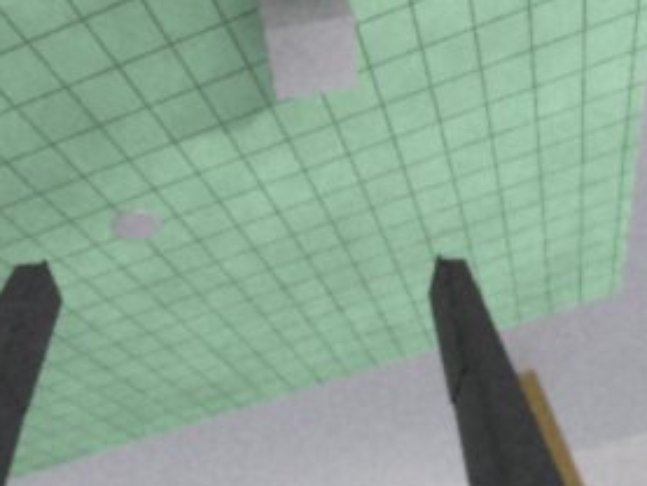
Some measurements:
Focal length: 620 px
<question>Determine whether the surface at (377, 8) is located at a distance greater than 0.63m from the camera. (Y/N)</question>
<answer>N.</answer>
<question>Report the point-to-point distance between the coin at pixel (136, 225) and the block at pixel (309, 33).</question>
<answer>In the real scene, the coin at pixel (136, 225) and the block at pixel (309, 33) are separated by 0.165m, point to point.</answer>
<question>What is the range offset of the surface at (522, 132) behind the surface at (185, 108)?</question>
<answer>The difference in camera distance, the surface at (522, 132) minus the surface at (185, 108), is 0.055m.</answer>
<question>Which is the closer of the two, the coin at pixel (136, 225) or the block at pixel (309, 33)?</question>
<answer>Depth-wise, of the coin at pixel (136, 225) and the block at pixel (309, 33), the nearer is the block.</answer>
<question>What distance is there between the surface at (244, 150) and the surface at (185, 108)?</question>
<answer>As the crow flies, the surface at (244, 150) to the surface at (185, 108) is 0.040m.</answer>
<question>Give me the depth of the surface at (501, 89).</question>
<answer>The surface at (501, 89) is at a depth of 0.313m.</answer>
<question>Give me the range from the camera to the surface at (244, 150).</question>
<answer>The camera is separated from the surface at (244, 150) by 0.314m.</answer>
